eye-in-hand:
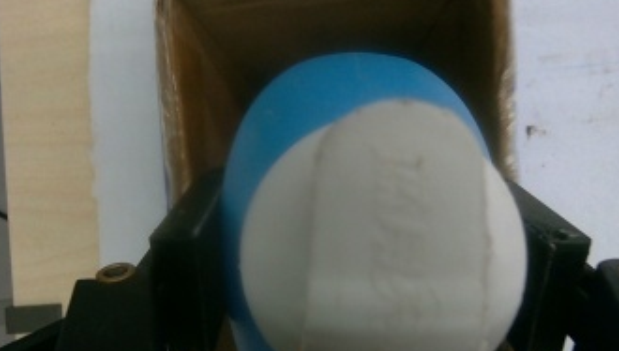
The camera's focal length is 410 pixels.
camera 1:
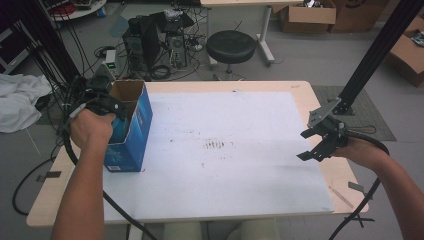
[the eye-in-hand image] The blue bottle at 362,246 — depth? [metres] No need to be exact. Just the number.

0.06

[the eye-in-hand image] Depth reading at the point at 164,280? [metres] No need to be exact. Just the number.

0.08

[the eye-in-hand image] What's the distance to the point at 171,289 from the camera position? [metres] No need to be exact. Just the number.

0.08

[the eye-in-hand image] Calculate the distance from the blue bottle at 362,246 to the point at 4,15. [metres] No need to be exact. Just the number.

0.38

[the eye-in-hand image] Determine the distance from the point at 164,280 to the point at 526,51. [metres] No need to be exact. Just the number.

0.28

